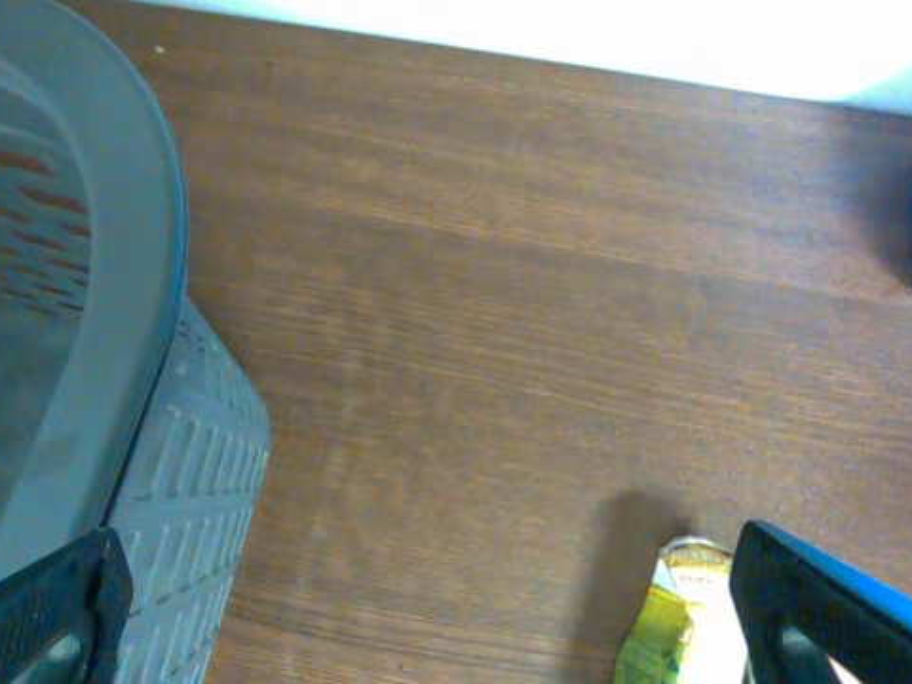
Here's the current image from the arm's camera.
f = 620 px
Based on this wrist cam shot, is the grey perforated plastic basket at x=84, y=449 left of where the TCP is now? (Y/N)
Y.

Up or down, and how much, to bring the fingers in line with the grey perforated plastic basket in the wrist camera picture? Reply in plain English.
0.1 cm up in the tool frame.

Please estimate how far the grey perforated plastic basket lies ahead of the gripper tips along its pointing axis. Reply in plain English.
2.8 cm ahead.

